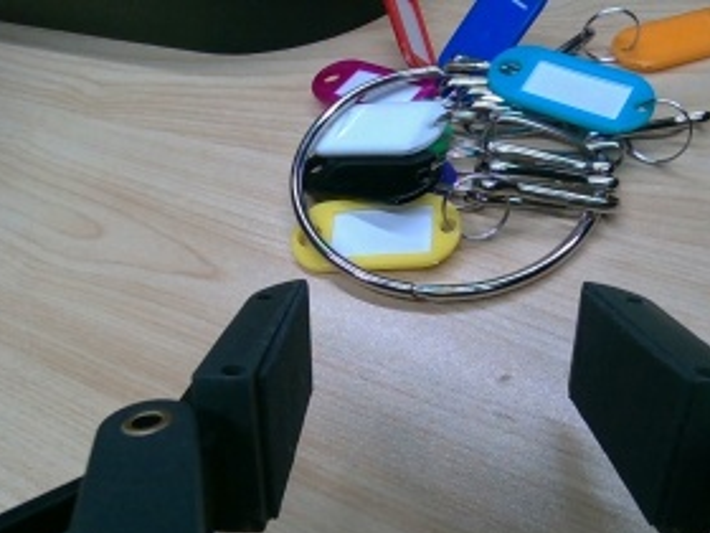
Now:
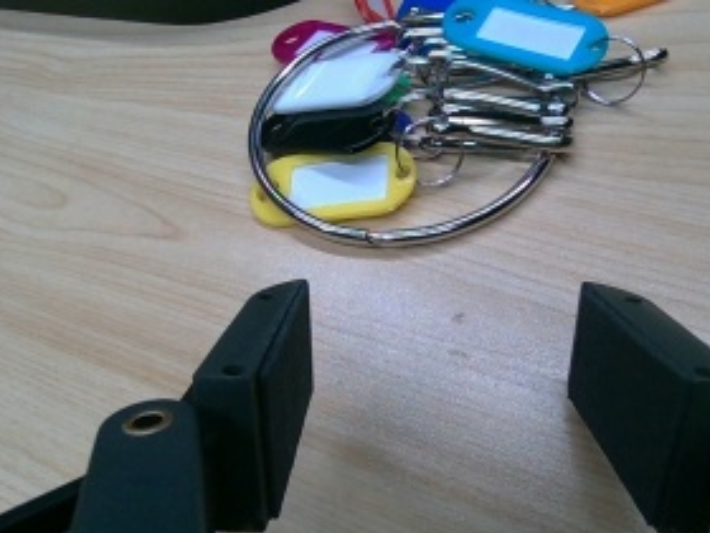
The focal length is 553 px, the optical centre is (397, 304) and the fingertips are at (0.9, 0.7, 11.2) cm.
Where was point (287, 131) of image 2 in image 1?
[328, 174]
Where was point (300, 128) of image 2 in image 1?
[341, 171]
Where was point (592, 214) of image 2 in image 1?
[637, 278]
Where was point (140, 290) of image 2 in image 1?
[178, 331]
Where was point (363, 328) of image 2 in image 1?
[407, 386]
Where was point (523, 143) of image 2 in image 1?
[570, 203]
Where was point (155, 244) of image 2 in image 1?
[194, 284]
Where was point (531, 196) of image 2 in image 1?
[576, 256]
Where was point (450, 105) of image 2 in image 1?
[496, 160]
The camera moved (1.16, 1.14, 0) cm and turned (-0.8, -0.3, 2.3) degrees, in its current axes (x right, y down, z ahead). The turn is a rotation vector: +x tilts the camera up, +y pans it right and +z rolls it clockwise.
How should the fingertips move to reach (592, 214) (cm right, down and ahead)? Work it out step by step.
Match in image 1: (637, 278)
Lens distortion: small
With the camera's turn undone = (637, 278) rotated by (0.8, 0.3, -2.3) degrees = (639, 260)
Disparity in x = 639 − 592 = 47 px
Pixels from centre = 639 − 397 = 242 px
Depth = (focal length × move right − pixels from centre × move ahead) ÷ disparity = (553 × 1.16 − 242 × 0) ÷ 47 = (641.48 − 0) ÷ 47 = 641.48 ÷ 47 = 13.6 cm
Right of the camera = (x − centre x) × depth ÷ focal length = (592 − 397) × 13.6 ÷ 553 = 4.8 cm
Down from the camera = (y − centre y) × depth ÷ focal length = (214 − 304) × 13.6 ÷ 553 = -2.2 cm
Offset = (right, down, depth) − fingertips = (4.8, -2.2, 13.6) − (0.9, 0.7, 11.2) = (3.9, -2.9, 2.4) cm
Would closing now pinch that exact spot? no
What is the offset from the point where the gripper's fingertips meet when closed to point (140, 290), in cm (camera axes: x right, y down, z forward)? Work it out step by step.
Match in image 1: (178, 331)
Lens distortion: small
With the camera's turn undone = (178, 331) rotated by (0.8, 0.3, -2.3) degrees = (183, 332)
Disparity in x = 183 − 140 = 43 px
Pixels from centre = 183 − 397 = -214 px
Depth = (focal length × move right − pixels from centre × move ahead) ÷ disparity = (553 × 1.16 − (-214) × 0) ÷ 43 = (641.48 − 0) ÷ 43 = 641.48 ÷ 43 = 14.9 cm
Right of the camera = (x − centre x) × depth ÷ focal length = (140 − 397) × 14.9 ÷ 553 = -6.9 cm
Down from the camera = (y − centre y) × depth ÷ focal length = (290 − 304) × 14.9 ÷ 553 = -0.4 cm
Offset = (right, down, depth) − fingertips = (-6.9, -0.4, 14.9) − (0.9, 0.7, 11.2) = (-7.8, -1.1, 3.7) cm
Would closing now pinch that exact spot? no
